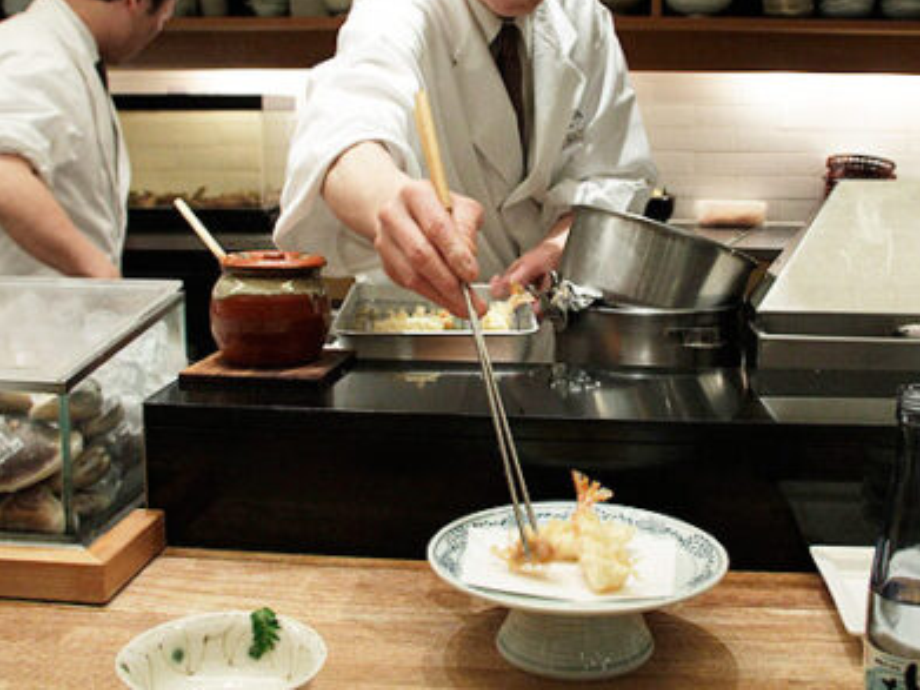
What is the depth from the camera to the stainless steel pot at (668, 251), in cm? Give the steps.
Opposite edges: (564, 245), (746, 290)
True size across the view ≈ 26.8 cm
Size in the image = √((746 - 564)² + (290 - 245)²) = 187 px
Focal length ≈ 1160 px
Distance = focal length × true size / size in the image = 1160 × 26.8 / 187 = 166.2 cm
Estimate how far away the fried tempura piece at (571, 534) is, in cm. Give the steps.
Opposite edges: (503, 552), (631, 552)
True size across the view ≈ 12.9 cm
Size in the image = 631 - 503 = 128 px
Distance = focal length × true size / size in the image = 1160 × 12.9 / 128 = 116.9 cm
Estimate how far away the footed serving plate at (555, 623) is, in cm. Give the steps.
Opposite edges: (427, 562), (728, 557)
True size across the view ≈ 29.8 cm
Size in the image = √((728 - 427)² + (562 - 557)²) = 301 px
Distance = focal length × true size / size in the image = 1160 × 29.8 / 301 = 114.8 cm
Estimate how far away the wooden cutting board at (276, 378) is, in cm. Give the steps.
Opposite edges: (180, 371), (345, 369)
True size across the view ≈ 21.4 cm
Size in the image = √((345 - 180)² + (371 - 369)²) = 165 px
Distance = focal length × true size / size in the image = 1160 × 21.4 / 165 = 150.4 cm
